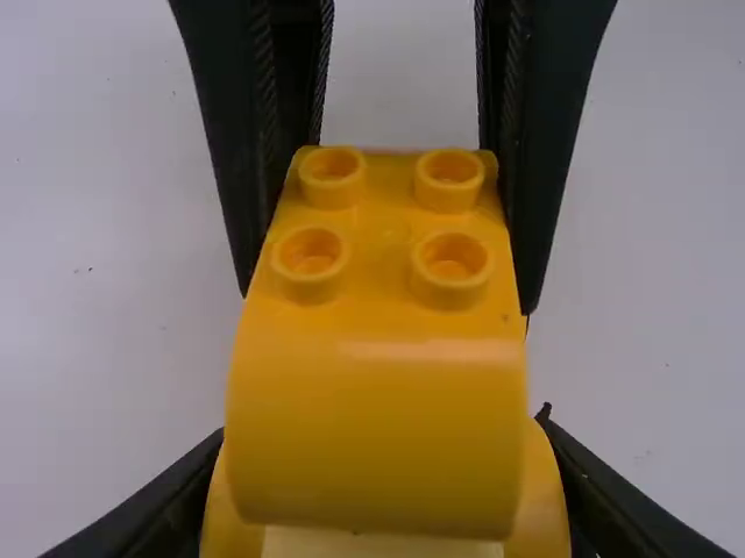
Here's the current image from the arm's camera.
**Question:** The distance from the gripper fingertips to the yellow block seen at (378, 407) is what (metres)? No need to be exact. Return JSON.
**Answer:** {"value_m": 0.05}

